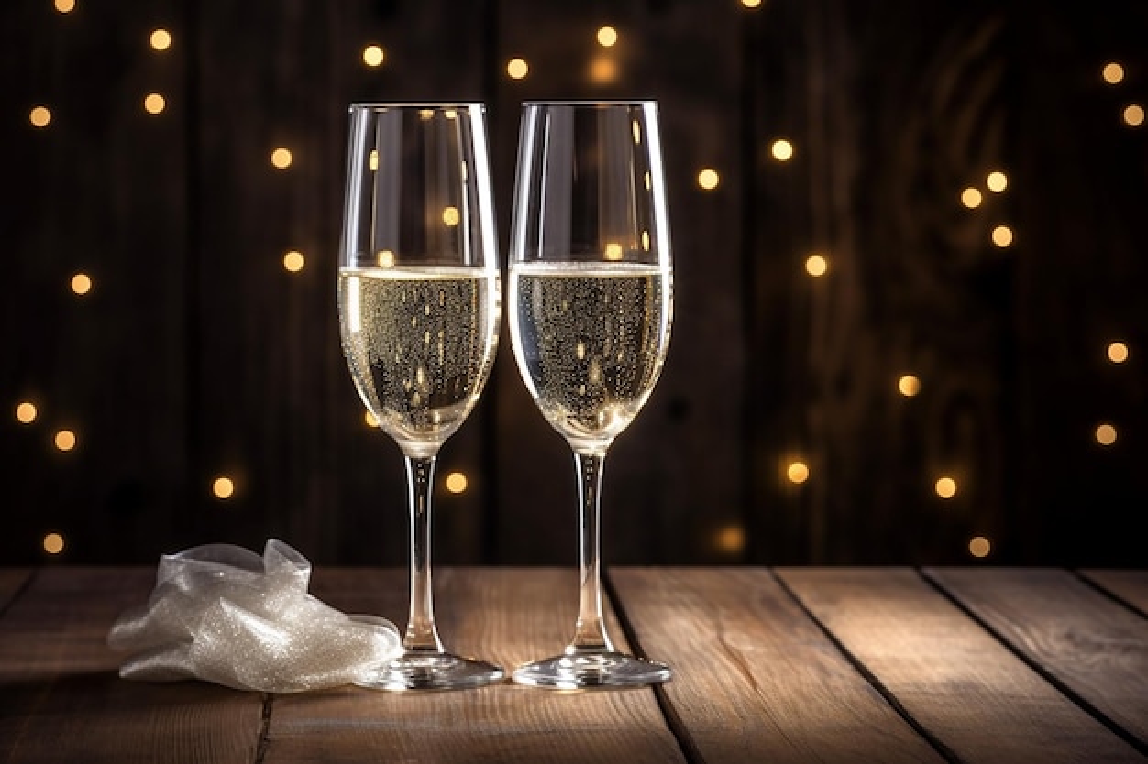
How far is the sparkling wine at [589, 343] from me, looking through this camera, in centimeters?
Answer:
Roughly 114 cm
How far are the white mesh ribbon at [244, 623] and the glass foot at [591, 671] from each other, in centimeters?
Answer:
Roughly 14 cm
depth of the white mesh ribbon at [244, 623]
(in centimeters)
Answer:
Roughly 115 cm
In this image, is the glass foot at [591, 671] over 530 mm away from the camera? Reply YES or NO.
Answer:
YES
